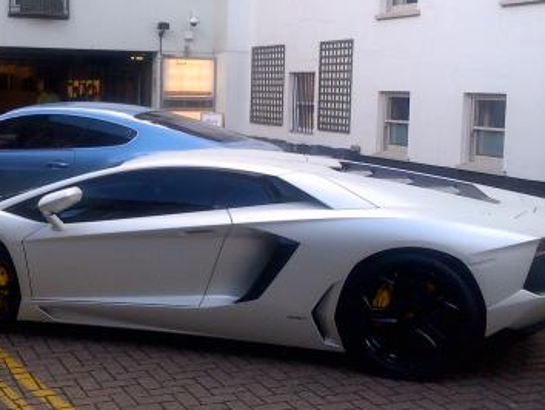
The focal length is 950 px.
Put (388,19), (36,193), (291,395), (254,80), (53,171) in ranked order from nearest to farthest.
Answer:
(291,395)
(36,193)
(53,171)
(388,19)
(254,80)

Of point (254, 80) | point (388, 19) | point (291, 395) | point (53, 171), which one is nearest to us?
point (291, 395)

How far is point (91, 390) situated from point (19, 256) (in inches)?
49.9

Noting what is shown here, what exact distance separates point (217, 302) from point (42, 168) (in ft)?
13.2

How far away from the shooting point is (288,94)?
22413mm

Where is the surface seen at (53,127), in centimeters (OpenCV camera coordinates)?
(-222, -79, 946)

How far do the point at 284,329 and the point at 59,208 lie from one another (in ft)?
5.28

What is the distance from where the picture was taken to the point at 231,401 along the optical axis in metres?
5.17

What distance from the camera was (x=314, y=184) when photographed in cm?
592

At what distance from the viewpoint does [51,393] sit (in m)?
5.21

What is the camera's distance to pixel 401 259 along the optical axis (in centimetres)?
546

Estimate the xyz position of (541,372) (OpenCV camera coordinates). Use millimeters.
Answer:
(1616, 1007, 5947)

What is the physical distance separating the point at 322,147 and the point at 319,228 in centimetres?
1459

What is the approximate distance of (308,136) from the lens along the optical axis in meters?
21.4

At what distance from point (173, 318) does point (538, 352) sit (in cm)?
239

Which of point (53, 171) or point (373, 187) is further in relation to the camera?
point (53, 171)

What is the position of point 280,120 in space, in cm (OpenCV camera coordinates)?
(20, -200, 2265)

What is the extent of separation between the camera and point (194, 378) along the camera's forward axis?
5.54 m

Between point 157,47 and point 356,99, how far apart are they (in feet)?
23.4

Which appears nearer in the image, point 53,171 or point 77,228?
point 77,228

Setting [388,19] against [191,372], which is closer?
[191,372]

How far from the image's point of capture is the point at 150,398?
518 cm

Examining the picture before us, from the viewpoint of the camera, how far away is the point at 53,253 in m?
6.06
